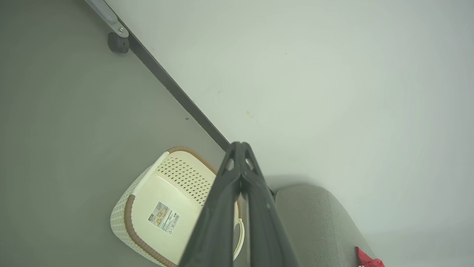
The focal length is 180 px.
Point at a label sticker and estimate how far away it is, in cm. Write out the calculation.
Position in the image: (163, 218)
Endpoints: (153, 210), (176, 225)
Size in the image = sqrt((176 - 153)^2 + (225 - 210)^2) = 27 px
Actual size: about 8.0 cm
Distance = focal length * actual size / size in the image = 180 * 8.0 / 27 = 53.3 cm
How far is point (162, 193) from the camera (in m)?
0.522
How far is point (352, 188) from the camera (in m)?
0.719
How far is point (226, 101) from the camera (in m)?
0.634
